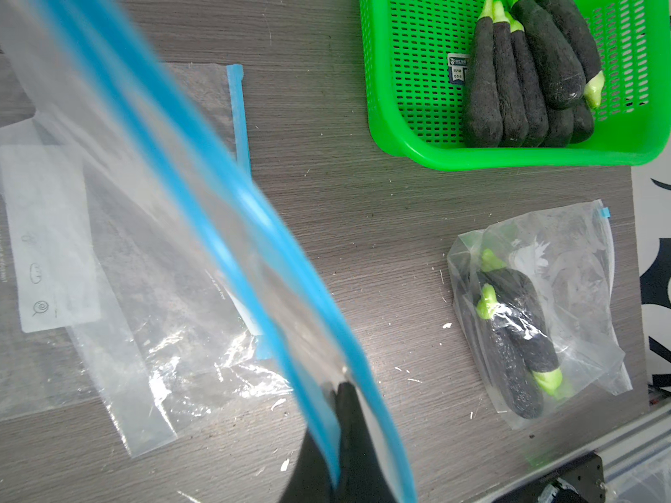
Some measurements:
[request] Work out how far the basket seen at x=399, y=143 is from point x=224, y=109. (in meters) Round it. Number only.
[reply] 0.17
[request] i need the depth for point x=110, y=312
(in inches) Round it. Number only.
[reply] 9
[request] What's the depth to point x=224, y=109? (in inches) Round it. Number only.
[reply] 10
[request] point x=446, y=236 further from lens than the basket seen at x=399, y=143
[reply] Yes
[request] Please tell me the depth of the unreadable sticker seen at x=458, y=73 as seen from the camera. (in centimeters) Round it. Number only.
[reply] 33
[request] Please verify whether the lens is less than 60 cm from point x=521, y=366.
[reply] Yes
